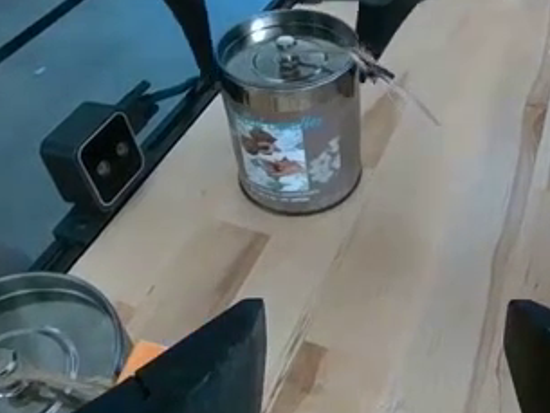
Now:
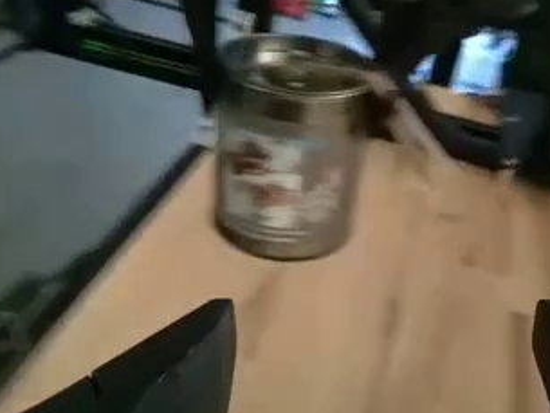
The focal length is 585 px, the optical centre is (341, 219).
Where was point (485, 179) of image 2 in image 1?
out of view
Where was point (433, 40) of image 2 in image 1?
moved
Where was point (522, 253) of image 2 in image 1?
out of view
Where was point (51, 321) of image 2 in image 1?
[171, 138]
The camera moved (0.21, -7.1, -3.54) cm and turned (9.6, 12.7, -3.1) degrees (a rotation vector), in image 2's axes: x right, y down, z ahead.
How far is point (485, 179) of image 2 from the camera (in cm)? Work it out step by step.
Match in image 1: out of view, so can't triangulate
Depth ≈ 64.6 cm
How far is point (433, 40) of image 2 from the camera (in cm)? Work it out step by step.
Match in image 1: it moved, so can't triangulate
Depth ≈ 26.3 cm
